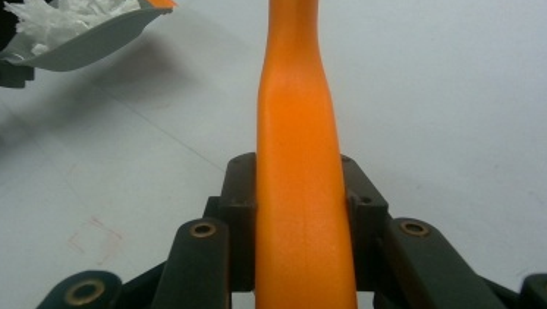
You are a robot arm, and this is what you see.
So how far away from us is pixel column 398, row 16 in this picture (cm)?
31.2 cm
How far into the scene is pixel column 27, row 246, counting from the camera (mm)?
244 mm
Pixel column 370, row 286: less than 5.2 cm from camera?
nope
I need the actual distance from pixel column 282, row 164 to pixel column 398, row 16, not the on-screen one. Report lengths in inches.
11.4 in
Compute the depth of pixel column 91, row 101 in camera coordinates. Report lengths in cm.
35.5 cm
